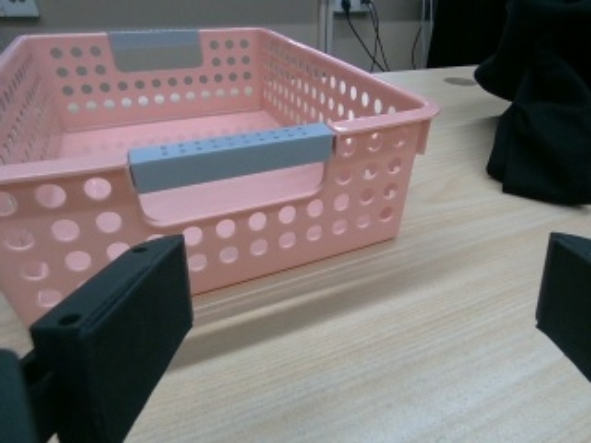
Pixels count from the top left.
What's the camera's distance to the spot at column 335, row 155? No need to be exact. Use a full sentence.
The spot at column 335, row 155 lies at roughly 175 mm from the camera.

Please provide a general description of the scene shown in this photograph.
A pink plastic basket with round perforations and grey handles rests on a light wood-grain tabletop. Dark gripper fingers appear at the left and right edges of the view, and a black, fabric-like item lies at the upper right. Cables and a wall are visible in the background.

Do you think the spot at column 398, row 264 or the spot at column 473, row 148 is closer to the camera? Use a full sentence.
Between the spot at column 398, row 264 and the spot at column 473, row 148, the one more in the foreground is the spot at column 398, row 264.

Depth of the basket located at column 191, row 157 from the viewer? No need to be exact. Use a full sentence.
The range from the camera to the basket located at column 191, row 157 is 148 mm.

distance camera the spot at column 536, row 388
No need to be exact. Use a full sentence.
The camera is separated from the spot at column 536, row 388 by 154 mm.

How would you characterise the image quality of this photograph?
Slightly soft and grainy

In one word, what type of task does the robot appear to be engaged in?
Manipulation

